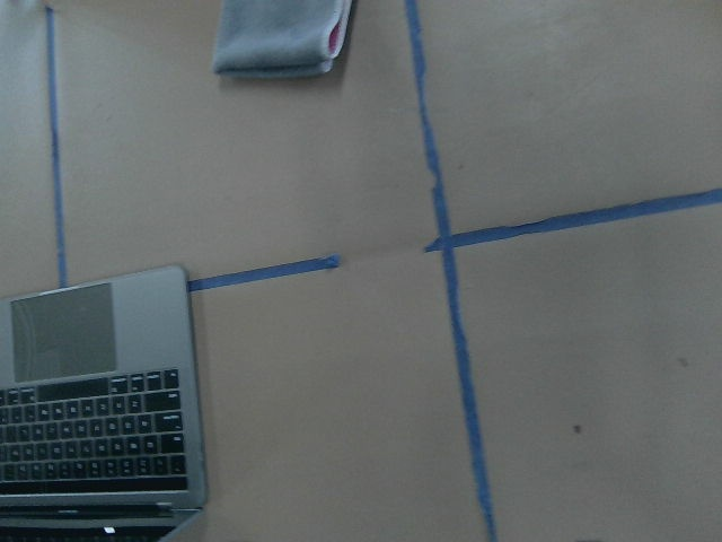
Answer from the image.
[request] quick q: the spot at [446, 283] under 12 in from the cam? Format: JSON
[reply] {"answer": false}
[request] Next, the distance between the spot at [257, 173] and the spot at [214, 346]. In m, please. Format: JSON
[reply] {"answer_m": 0.160}
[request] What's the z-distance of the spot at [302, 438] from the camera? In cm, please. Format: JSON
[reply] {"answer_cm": 43.0}
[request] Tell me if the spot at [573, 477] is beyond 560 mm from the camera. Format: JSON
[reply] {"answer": false}
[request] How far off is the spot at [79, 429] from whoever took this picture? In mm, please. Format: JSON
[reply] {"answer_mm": 499}
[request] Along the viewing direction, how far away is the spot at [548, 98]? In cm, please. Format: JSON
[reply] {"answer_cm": 39.3}
